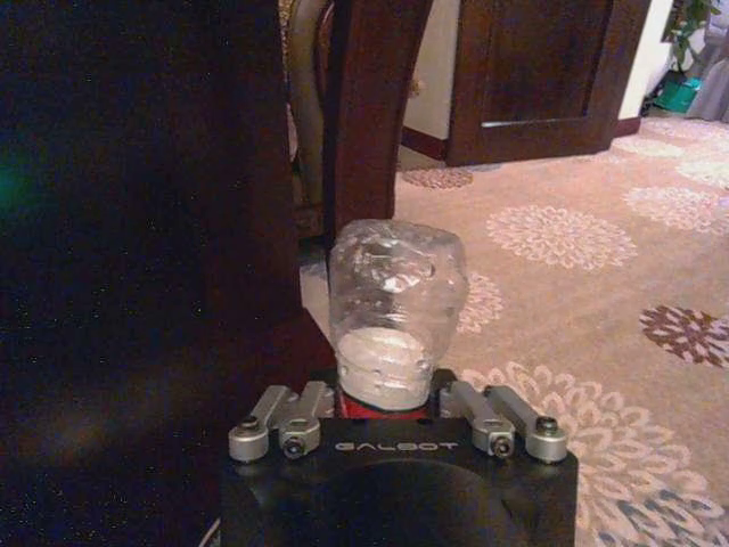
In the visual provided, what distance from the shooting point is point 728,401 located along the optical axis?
813 mm

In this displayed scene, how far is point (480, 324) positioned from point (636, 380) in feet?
1.042

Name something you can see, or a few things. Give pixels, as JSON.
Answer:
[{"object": "crumpled clear plastic bottle", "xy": [395, 309]}]

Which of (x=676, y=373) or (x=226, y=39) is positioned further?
(x=676, y=373)

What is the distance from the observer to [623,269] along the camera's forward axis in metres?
1.205

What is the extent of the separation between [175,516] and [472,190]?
146.7cm

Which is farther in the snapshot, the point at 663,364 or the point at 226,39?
the point at 663,364

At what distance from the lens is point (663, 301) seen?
1.079 m

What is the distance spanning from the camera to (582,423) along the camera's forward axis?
77.2cm

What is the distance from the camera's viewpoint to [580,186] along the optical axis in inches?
68.72

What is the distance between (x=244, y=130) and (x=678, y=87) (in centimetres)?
326.2

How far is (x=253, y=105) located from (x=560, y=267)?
0.932m

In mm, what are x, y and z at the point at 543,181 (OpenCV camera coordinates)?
(744, -384, 1786)

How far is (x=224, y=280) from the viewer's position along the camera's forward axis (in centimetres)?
77.2

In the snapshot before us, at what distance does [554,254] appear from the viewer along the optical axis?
4.180 feet

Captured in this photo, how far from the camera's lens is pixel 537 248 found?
1308mm

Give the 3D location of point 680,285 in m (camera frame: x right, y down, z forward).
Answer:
(0.830, 0.022, 1.139)

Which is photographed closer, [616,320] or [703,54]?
[616,320]
